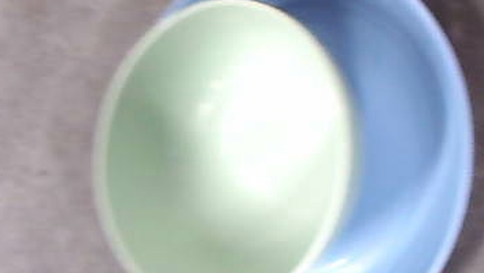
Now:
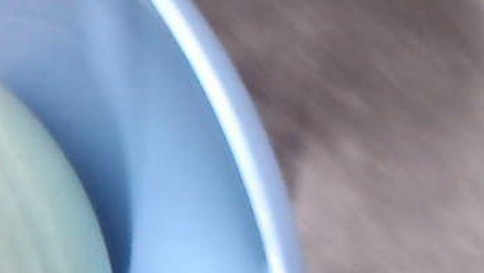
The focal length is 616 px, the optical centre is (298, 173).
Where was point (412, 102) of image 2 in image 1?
out of view
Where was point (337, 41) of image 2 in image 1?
out of view
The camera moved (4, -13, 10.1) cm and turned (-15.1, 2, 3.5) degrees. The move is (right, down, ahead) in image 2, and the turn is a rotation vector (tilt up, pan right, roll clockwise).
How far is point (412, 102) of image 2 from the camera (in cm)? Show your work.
Match in image 1: out of view, so can't triangulate
Depth ≈ 14.3 cm
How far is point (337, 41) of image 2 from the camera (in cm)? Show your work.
Match in image 1: out of view, so can't triangulate
Depth ≈ 14.8 cm
